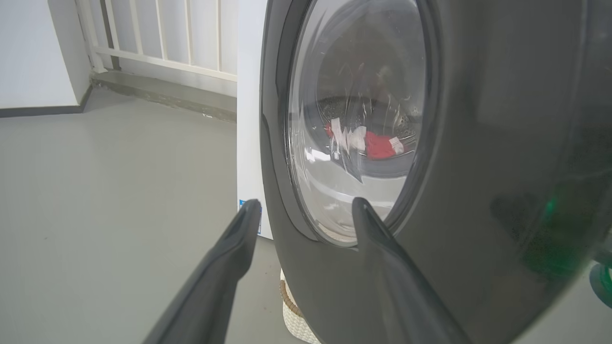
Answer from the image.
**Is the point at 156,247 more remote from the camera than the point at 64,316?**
Yes.

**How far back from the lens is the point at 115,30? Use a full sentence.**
The range from the camera to the point at 115,30 is 1158mm.

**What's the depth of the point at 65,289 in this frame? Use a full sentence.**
The picture puts the point at 65,289 at a depth of 488mm.

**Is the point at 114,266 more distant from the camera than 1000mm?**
No.

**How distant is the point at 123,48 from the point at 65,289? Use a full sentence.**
The distance from the point at 65,289 to the point at 123,48 is 1285mm.

